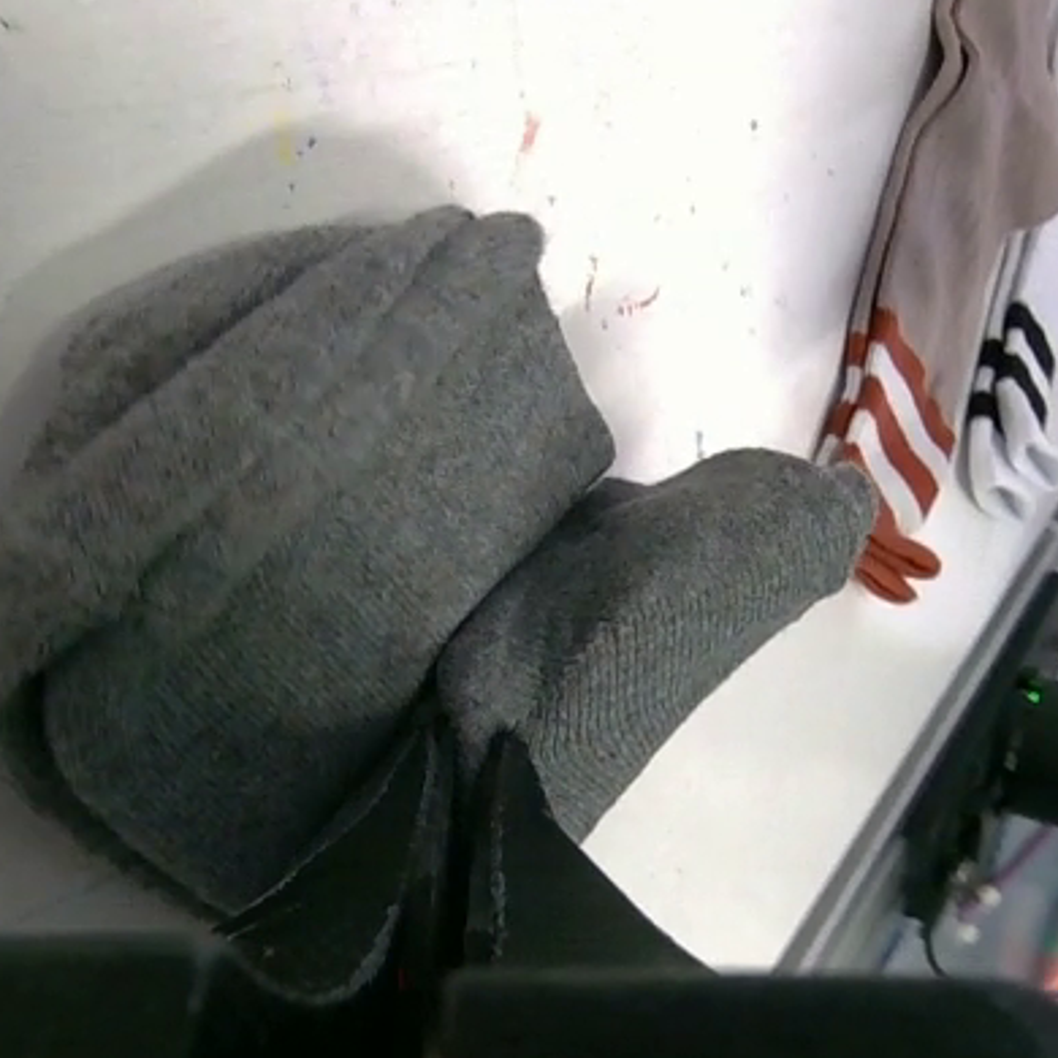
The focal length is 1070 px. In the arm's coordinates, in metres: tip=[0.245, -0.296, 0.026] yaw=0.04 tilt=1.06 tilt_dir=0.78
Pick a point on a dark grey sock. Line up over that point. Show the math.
Dark grey sock: pixel (660, 587)
Going straight down, the gripper lands at: (477, 754)
Offset right in the image ~ 0.016 m
Offset up in the image ~ 0.024 m
Image right, in the arm's axes = (cos(yaw), sin(yaw)) = (cos(0.04), sin(0.04)) = (0.999, 0.040)
Image up, in the arm's axes = (-sin(yaw), cos(yaw)) = (-0.040, 0.999)
Move = offset right * image right + offset up * image up = 0.016 * (0.999, 0.040) + 0.024 * (-0.040, 0.999) = (0.015, 0.025) m
New position = tip + move = (0.245, -0.296) + (0.015, 0.025) = (0.260, -0.271) m
Length of the move = sqrt(0.015**2 + 0.025**2) = 0.029 m
Lined up to begin with (within 0.02 m)? 0.029 >= 0.02, so no
